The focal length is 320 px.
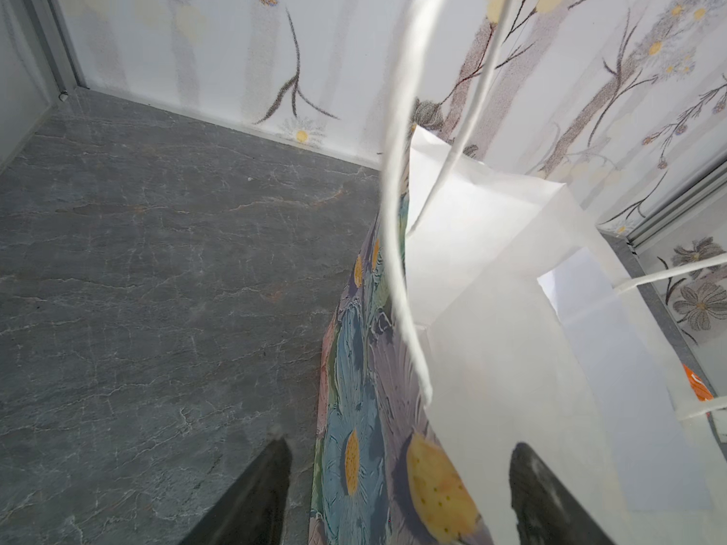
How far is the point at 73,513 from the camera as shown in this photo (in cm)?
26.2

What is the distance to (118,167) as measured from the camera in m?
0.43

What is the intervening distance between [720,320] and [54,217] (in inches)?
44.73

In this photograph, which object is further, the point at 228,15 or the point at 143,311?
the point at 228,15

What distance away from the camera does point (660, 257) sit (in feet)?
2.42

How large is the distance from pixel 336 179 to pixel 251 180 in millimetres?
129

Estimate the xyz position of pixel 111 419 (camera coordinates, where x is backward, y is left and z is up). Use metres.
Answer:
(-0.296, 0.206, -0.115)

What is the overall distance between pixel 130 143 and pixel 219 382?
32.5cm

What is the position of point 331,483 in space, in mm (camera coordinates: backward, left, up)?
(-241, 21, -144)

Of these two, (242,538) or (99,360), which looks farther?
(99,360)

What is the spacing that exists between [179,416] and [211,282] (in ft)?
0.43

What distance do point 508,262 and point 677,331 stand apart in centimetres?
71.7

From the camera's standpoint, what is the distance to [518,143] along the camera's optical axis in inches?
23.04

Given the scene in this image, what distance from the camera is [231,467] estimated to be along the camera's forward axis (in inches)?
11.74

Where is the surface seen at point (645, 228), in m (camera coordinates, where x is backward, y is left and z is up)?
(-0.758, -0.737, 0.107)

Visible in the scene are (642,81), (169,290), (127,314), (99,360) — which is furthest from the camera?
(642,81)

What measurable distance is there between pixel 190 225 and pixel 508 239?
1.194 feet

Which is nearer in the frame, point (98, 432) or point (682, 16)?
point (98, 432)

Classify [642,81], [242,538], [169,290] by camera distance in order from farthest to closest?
[642,81], [169,290], [242,538]

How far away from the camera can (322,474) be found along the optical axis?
284 millimetres

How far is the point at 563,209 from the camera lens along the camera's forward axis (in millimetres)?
204

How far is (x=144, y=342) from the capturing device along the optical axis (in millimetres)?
333

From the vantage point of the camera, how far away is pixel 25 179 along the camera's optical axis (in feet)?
1.28
